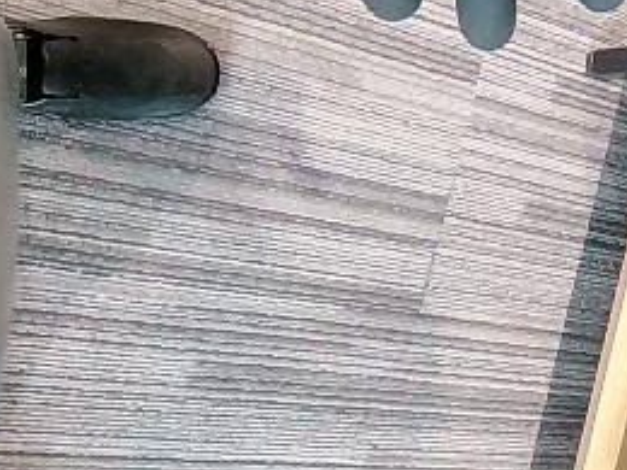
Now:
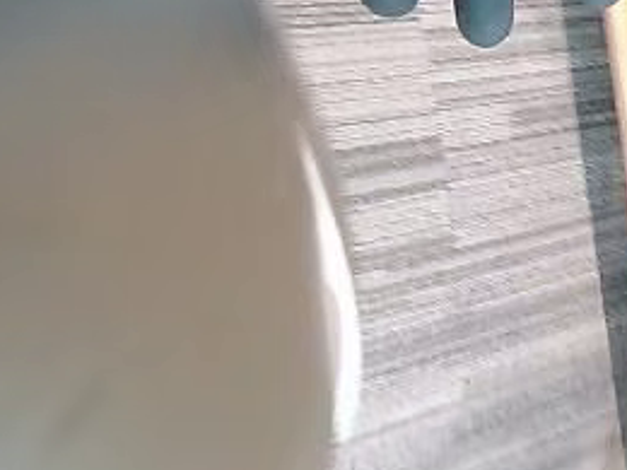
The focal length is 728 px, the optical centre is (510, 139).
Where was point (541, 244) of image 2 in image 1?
[503, 341]
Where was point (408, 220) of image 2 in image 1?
[383, 268]
